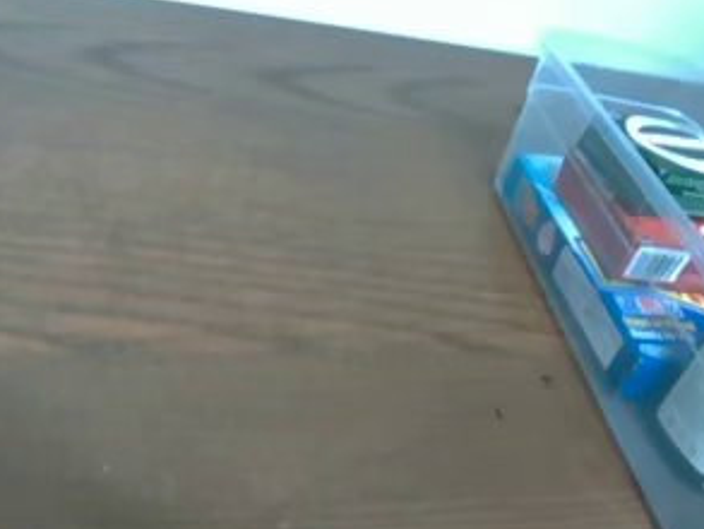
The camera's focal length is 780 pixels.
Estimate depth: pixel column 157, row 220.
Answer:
38.0 centimetres
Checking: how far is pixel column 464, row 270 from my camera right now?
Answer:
41.9 centimetres
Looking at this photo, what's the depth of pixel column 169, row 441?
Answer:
28.7 centimetres
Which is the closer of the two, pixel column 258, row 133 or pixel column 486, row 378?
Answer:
Pixel column 486, row 378
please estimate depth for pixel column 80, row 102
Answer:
43.9 centimetres
